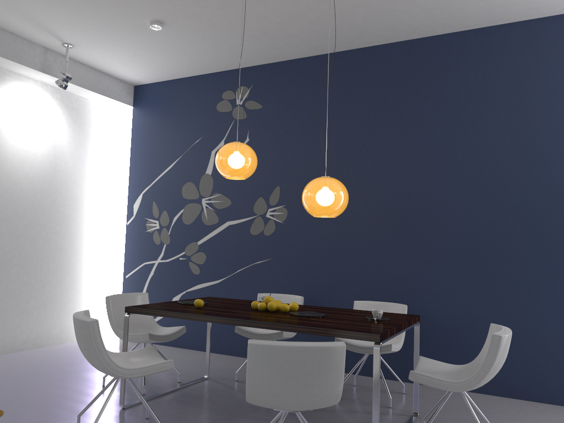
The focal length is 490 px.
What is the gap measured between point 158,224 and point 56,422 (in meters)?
3.28

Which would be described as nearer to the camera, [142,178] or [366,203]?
[366,203]

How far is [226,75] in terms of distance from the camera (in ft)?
20.2

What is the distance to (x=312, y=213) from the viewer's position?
369 cm

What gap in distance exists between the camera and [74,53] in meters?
5.76

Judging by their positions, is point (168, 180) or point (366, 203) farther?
point (168, 180)

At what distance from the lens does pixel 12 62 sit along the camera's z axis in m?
5.30

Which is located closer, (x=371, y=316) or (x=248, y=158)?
(x=371, y=316)

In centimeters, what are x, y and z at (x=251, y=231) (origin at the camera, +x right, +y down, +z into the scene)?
(-36, 23, 579)

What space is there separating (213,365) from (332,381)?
307 centimetres

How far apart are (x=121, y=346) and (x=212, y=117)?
3.10 metres

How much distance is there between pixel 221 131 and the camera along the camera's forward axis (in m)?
6.11

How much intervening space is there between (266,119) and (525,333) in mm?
3542

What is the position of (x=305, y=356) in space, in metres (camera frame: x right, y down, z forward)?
(0.12, 0.71, 2.41)

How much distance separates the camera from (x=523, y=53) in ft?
15.1

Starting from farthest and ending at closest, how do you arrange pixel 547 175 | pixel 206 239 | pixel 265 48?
pixel 206 239, pixel 265 48, pixel 547 175

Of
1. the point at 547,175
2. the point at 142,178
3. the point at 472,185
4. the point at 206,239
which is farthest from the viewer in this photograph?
the point at 142,178

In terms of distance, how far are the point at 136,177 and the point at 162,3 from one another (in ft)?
9.10

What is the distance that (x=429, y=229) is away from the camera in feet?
15.9

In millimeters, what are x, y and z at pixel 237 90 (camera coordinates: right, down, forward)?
(-550, -1505, 6054)

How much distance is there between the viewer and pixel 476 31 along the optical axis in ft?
15.8

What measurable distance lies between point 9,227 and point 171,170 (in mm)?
2000

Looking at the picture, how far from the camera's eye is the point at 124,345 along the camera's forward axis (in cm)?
380
